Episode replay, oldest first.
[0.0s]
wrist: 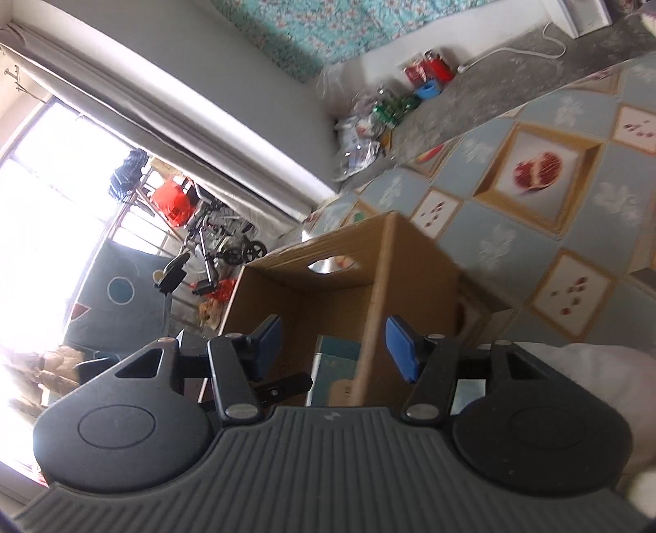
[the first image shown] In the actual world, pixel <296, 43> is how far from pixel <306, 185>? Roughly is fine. ~0.8 m.
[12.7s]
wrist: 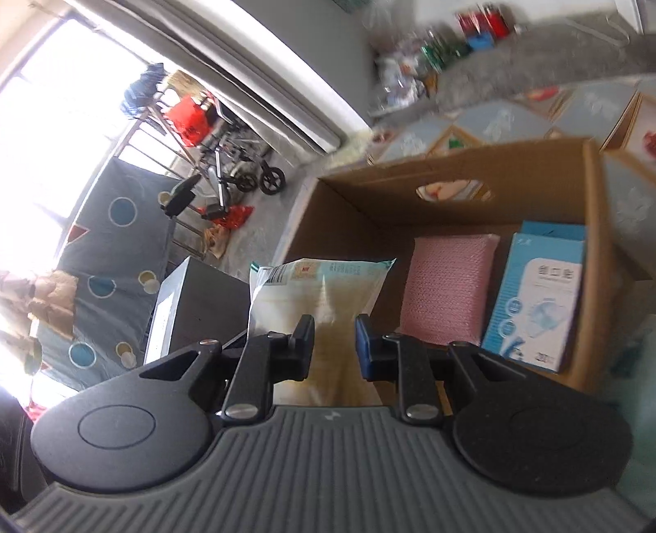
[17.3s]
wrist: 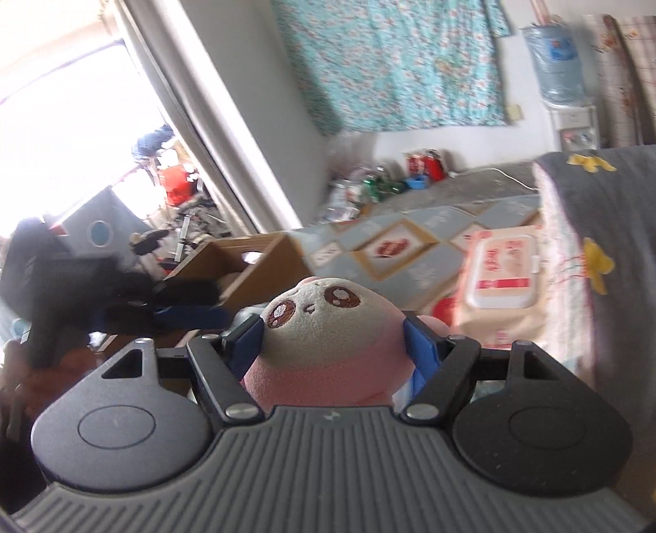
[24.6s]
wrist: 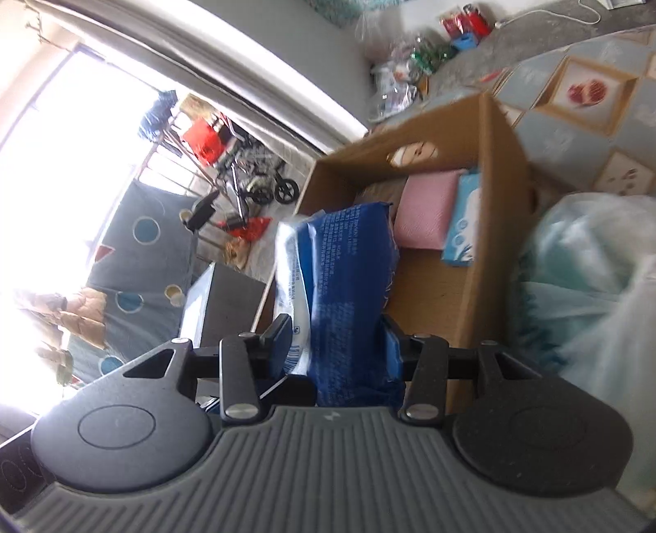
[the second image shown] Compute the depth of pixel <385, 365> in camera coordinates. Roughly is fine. ~0.1 m.
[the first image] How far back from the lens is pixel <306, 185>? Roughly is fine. ~1.6 m.
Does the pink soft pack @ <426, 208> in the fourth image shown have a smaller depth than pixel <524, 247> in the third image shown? No.
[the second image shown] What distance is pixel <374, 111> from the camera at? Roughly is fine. ~1.4 m.
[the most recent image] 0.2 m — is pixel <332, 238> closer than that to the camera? Yes.
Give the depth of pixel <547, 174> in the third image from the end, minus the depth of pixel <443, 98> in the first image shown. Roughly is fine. -1.2 m.
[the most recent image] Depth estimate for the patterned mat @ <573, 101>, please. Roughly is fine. ~0.3 m.
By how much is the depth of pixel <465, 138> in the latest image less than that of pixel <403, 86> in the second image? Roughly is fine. 1.0 m.
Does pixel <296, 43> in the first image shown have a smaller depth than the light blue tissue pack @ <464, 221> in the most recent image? No.
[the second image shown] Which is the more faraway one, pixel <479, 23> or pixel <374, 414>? Pixel <479, 23>.
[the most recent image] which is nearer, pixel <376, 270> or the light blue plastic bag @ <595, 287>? Pixel <376, 270>.
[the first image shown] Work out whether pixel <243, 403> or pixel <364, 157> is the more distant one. Pixel <364, 157>.
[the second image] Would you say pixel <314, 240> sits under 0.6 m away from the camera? Yes.
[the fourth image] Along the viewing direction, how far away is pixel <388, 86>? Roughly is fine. ~1.5 m.
